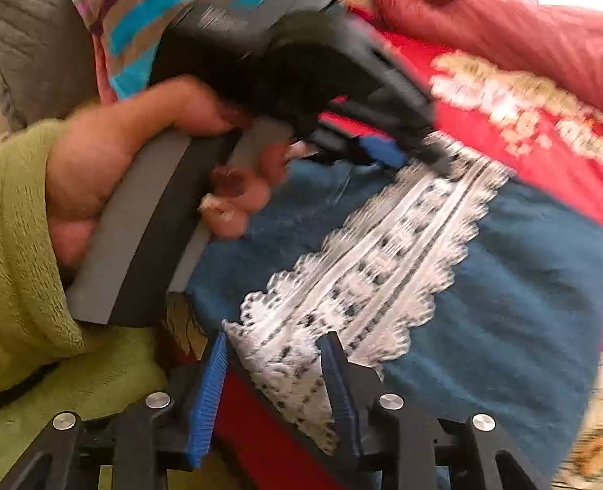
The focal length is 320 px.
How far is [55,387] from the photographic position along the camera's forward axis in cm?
11.9

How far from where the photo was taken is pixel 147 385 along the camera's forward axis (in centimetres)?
14.9

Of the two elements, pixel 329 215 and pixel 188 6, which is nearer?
pixel 188 6

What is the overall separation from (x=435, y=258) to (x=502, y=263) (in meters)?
0.04

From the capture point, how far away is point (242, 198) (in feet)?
0.41

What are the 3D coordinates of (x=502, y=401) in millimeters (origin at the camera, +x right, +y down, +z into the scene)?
(92, 67, 108)

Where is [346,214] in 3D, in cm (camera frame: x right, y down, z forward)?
(2.7, -1.8, 18.4)

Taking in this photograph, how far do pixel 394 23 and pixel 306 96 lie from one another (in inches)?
30.72

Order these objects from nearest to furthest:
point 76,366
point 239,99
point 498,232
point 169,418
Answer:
point 169,418 → point 239,99 → point 76,366 → point 498,232

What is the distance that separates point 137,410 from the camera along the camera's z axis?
0.06 m

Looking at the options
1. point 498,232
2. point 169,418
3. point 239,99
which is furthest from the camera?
point 498,232

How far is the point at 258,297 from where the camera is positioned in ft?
0.52

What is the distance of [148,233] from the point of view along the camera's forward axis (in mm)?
105

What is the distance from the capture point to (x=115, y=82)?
0.42m

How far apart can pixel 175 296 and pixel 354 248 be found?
0.355ft

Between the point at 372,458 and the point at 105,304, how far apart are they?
0.329ft

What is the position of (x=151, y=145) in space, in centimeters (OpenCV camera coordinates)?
(-5.4, -3.7, 10.3)

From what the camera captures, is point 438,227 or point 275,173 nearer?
point 275,173

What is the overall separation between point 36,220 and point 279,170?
0.10m

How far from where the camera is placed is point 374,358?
0.425 ft

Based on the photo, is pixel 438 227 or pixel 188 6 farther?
pixel 438 227

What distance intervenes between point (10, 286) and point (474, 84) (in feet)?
1.88

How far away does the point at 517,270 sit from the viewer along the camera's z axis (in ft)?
0.49
